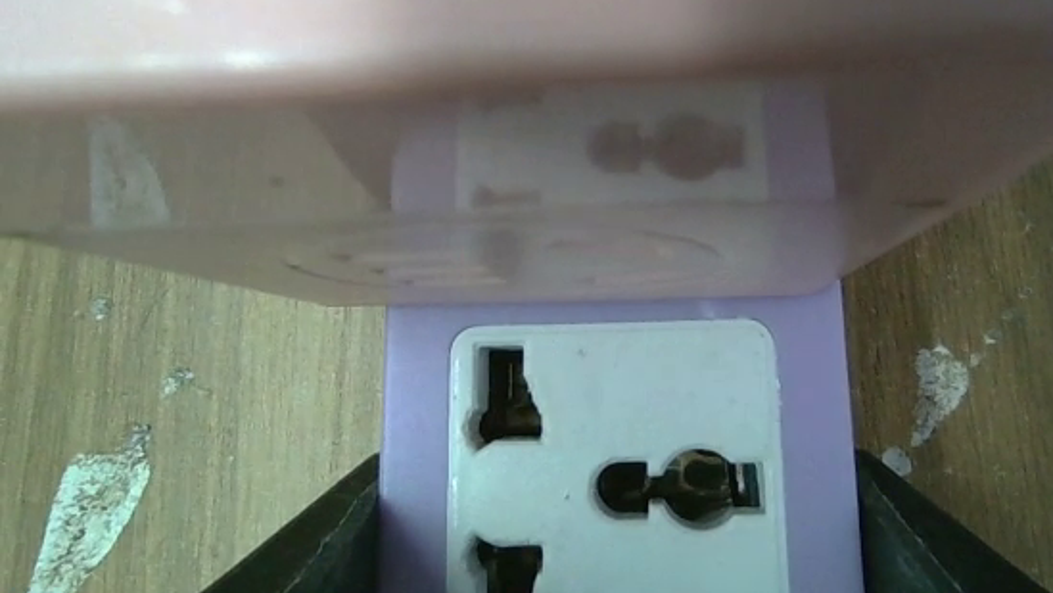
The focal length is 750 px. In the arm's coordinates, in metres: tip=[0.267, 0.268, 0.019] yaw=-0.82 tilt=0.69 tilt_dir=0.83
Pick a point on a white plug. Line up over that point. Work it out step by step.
White plug: at (662, 578)
Going straight down, the gripper lands at: (620, 495)
Offset right in the picture ≈ 0.005 m
Offset up in the picture ≈ -0.006 m
Picture right, in the arm's axes = (cos(yaw), sin(yaw)) = (cos(-0.82), sin(-0.82)) = (0.682, -0.731)
Picture up, in the arm's axes = (-sin(yaw), cos(yaw)) = (0.731, 0.682)
Move = offset right · picture right + offset up · picture up = 0.005 · (0.682, -0.731) + (-0.006) · (0.731, 0.682) = (-0.001, -0.008) m
Goal = tip + move = (0.267, 0.268) + (-0.001, -0.008) = (0.266, 0.260) m
Distance to move = √((-0.001)² + (-0.008)²) = 0.008 m
Lined up to begin with (within 0.02 m)? 0.008 < 0.02, so yes
